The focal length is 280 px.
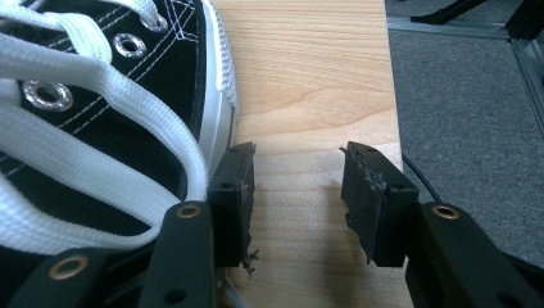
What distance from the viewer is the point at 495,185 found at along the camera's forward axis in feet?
2.510

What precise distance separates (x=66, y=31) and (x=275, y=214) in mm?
91

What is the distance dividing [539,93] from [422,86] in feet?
1.228

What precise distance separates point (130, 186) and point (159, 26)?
0.062 metres

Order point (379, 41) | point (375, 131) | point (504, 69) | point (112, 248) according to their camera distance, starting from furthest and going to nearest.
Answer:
1. point (504, 69)
2. point (379, 41)
3. point (375, 131)
4. point (112, 248)

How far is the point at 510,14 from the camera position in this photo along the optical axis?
1.131 meters

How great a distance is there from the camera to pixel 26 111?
60 mm

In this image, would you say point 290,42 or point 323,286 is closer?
point 323,286

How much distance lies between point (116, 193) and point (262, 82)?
9.3 centimetres

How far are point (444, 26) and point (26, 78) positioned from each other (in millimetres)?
1381

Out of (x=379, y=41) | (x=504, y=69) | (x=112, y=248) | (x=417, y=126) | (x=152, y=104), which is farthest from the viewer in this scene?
(x=504, y=69)

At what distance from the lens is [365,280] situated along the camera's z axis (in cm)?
9.8

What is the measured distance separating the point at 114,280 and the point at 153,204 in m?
0.026

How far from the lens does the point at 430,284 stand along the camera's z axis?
6.1 cm

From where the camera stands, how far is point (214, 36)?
0.116 meters

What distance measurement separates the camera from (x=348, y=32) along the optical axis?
164 millimetres

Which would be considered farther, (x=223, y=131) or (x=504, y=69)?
(x=504, y=69)

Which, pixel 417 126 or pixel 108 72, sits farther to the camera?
pixel 417 126

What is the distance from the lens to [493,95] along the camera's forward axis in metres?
0.926

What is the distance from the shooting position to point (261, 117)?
0.134m

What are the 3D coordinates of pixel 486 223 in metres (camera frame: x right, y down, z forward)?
(0.555, 0.181, 0.713)

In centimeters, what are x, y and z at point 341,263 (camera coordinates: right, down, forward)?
(2.5, 4.0, 10.1)

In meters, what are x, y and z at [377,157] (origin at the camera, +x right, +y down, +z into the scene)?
(0.033, 0.001, 0.087)
